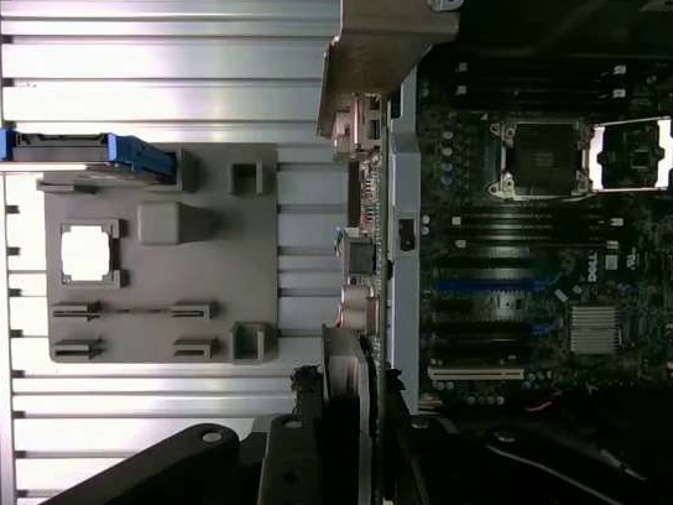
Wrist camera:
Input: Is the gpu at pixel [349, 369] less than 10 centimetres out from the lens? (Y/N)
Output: N
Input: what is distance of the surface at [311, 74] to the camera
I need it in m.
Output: 0.458 metres
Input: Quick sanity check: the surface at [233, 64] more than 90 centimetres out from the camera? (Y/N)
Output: N
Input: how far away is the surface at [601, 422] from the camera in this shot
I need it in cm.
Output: 39.9 centimetres
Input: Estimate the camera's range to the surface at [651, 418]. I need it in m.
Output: 0.398 metres
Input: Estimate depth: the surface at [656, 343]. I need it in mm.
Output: 473 millimetres
